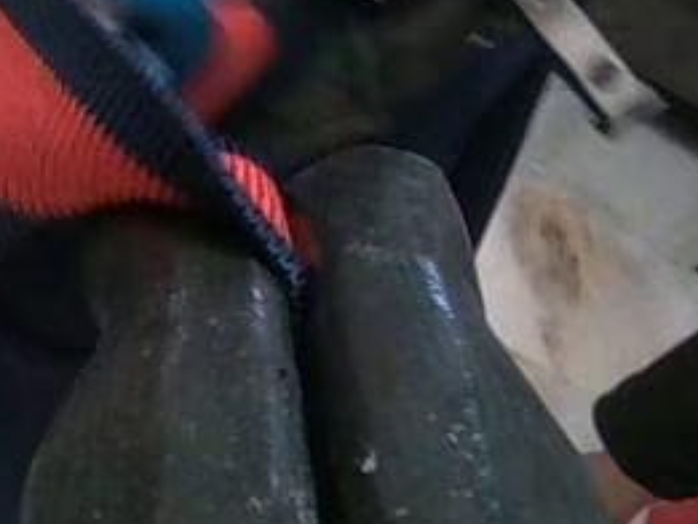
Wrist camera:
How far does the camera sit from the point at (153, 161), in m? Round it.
0.08 m.

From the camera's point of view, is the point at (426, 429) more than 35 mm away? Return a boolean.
True

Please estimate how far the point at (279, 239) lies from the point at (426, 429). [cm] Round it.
2 cm.

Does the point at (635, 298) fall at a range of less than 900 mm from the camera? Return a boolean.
False

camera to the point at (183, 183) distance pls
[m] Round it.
0.08 m.

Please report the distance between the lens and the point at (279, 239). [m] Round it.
0.08 m.

